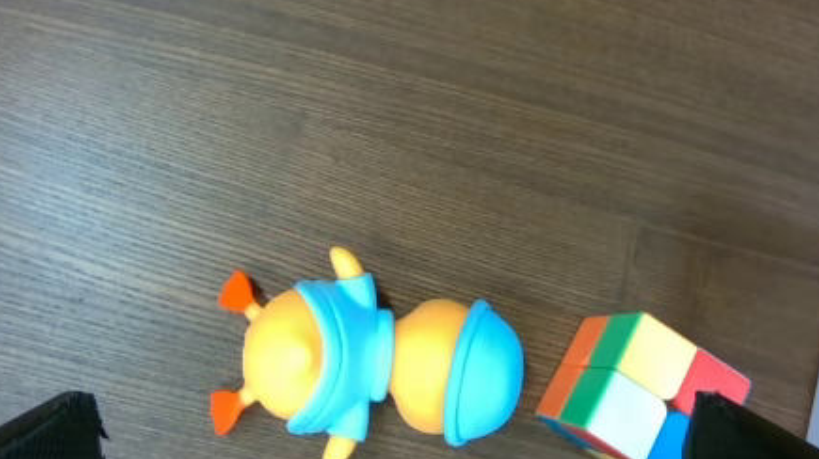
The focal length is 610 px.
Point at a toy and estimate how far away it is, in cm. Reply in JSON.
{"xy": [330, 354], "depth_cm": 21.0}
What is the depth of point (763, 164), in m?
0.307
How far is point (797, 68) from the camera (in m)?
0.323
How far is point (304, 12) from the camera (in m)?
0.293
